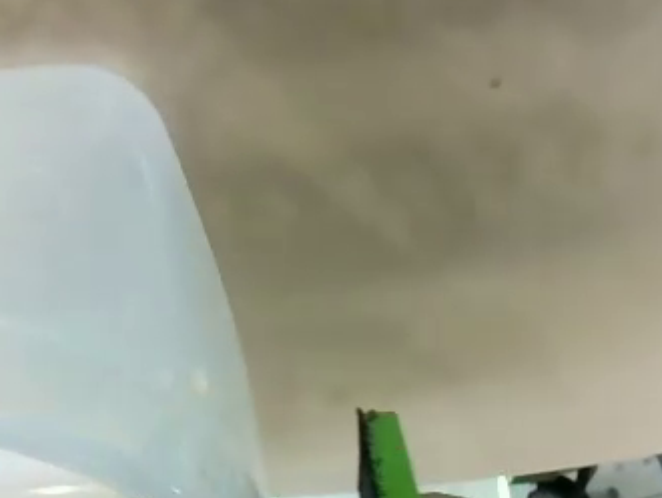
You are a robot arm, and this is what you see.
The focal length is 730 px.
(1) Let me check the distance from the surface at (336, 346) to the surface at (564, 201).
[1] 0.045m
[2] 0.077m
[3] 0.016m
[4] 0.027m
Solution: [2]
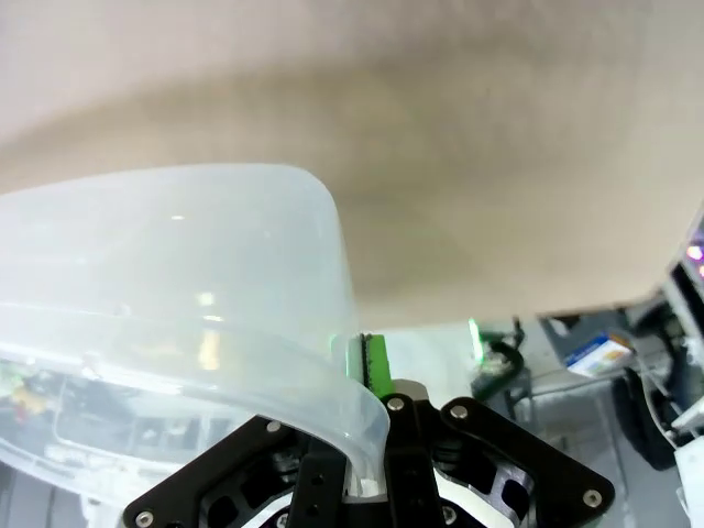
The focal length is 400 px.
(2) Let me check the distance from the surface at (606, 251) to the surface at (237, 114).
[1] 0.237m
[2] 0.110m
[3] 0.051m
[4] 0.514m
Solution: [1]
